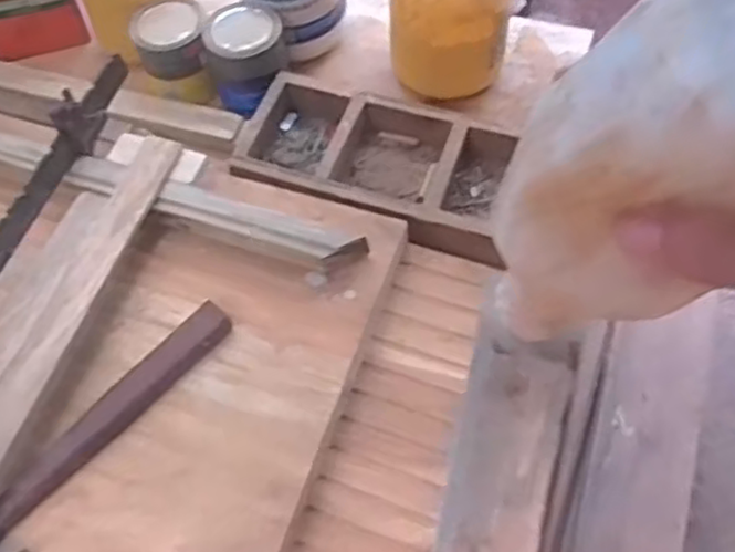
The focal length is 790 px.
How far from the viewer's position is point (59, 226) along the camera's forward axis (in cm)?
88.7

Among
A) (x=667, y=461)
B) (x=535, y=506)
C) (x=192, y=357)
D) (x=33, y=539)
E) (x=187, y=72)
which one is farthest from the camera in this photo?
(x=667, y=461)

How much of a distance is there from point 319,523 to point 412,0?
2.074ft

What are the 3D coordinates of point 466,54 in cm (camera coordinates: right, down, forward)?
(12.6, -28.4, 101.3)

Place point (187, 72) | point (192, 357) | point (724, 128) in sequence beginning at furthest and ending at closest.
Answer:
point (187, 72) > point (192, 357) > point (724, 128)

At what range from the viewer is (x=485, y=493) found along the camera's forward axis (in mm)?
342

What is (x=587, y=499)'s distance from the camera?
5.114 ft

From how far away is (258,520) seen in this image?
74.9cm

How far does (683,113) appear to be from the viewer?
0.216m

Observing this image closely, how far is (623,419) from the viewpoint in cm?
158.6

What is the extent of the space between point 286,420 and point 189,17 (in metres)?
0.607

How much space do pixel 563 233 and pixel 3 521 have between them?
0.659m

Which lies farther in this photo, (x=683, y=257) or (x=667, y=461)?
(x=667, y=461)

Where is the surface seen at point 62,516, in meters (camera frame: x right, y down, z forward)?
(-0.289, 0.226, 0.743)

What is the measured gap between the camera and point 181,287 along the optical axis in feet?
2.867

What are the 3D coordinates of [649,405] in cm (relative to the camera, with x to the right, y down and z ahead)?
(54.6, 25.0, 161.0)

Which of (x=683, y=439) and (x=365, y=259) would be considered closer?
(x=365, y=259)

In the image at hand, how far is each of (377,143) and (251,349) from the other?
37.5 cm

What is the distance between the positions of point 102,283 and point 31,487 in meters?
0.211

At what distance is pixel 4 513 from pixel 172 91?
612 mm

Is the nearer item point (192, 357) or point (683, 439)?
point (192, 357)

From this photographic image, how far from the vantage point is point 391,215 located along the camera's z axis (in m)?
0.918

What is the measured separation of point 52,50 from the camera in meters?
1.206
